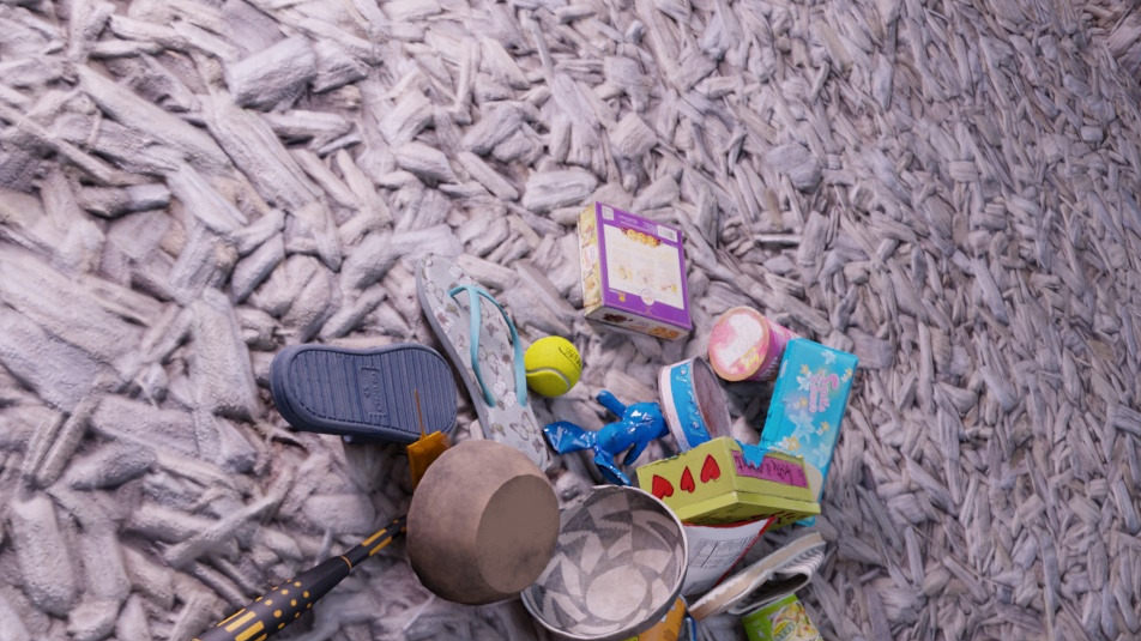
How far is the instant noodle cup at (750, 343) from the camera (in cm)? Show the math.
Edges: (711, 331), (779, 364)
Physical span ≈ 9.9 cm
Span in pixels = √((779 − 711)² + (364 − 331)²) = 76 px
Focal length ≈ 1100 px
Distance from the camera = focal length × physical span / span in pixels = 1100 × 9.9 / 76 = 143.3 cm
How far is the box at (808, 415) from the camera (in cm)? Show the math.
Edges: (853, 354), (820, 476)
Physical span ≈ 16.3 cm
Span in pixels = √((853 − 820)² + (476 − 354)²) = 126 px
Distance from the camera = focal length × physical span / span in pixels = 1100 × 16.3 / 126 = 142.3 cm
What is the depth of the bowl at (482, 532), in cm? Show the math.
Edges: (481, 439), (481, 605)
Physical span ≈ 16.1 cm
Span in pixels = 605 − 439 = 166 px
Distance from the camera = focal length × physical span / span in pixels = 1100 × 16.1 / 166 = 106.7 cm
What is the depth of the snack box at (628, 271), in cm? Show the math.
Edges: (631, 213), (631, 332)
Physical span ≈ 14.9 cm
Span in pixels = 332 − 213 = 119 px
Distance from the camera = focal length × physical span / span in pixels = 1100 × 14.9 / 119 = 137.7 cm
